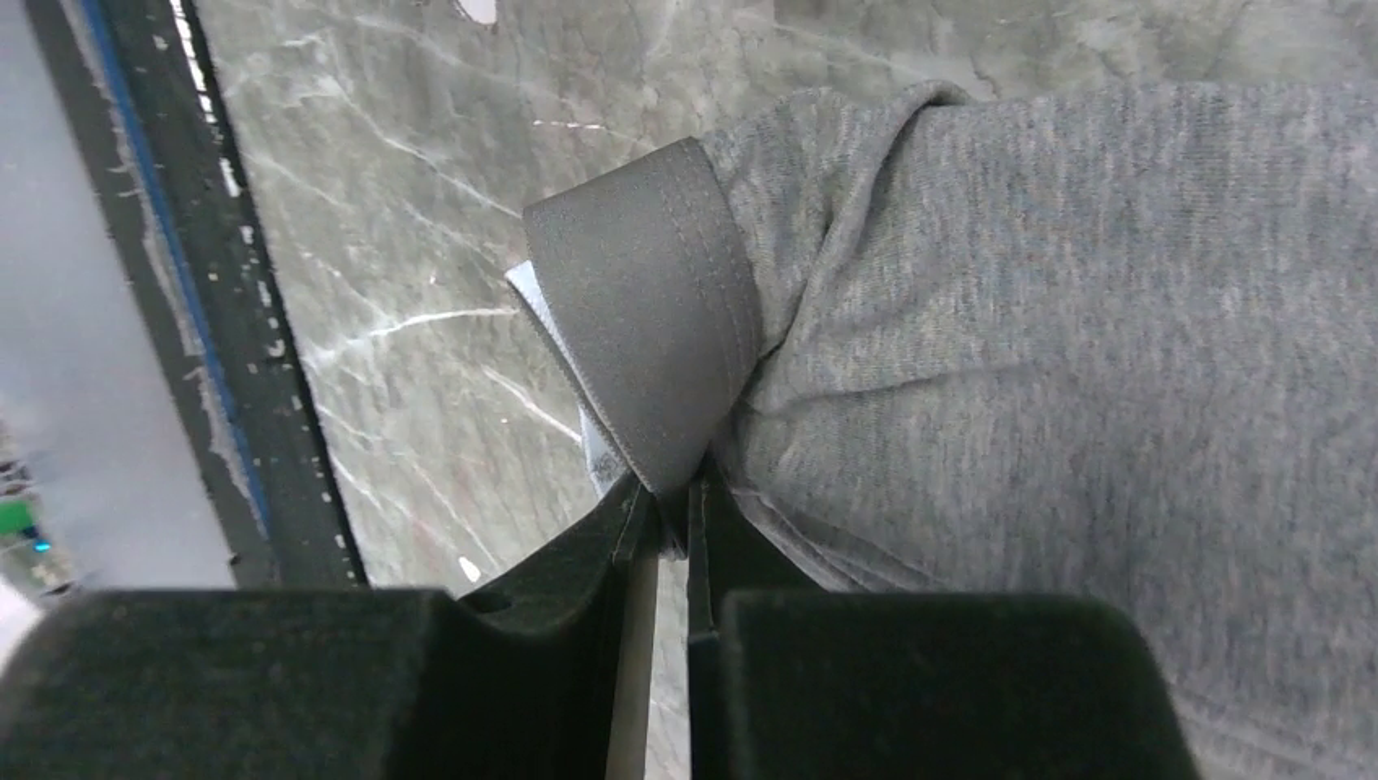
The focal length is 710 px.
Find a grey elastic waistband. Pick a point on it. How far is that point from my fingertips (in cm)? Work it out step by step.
Where the fingertips would meet: at (674, 475), depth ≈ 14.9 cm
Grey elastic waistband: at (634, 239), depth ≈ 11.2 cm
Forward = object depth − fingertip depth = 11.2 − 14.9 = -3.7 cm
Right of the fingertips ≈ -0.5 cm
Down from the fingertips ≈ -4.2 cm
Straight-line distance = √(forward² + right² + down²) = √((-3.7)² + (-0.5)² + (-4.2)²) = 5.6 cm
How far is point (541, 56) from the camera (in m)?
0.154
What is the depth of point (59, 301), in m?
0.382
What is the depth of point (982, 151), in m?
0.104
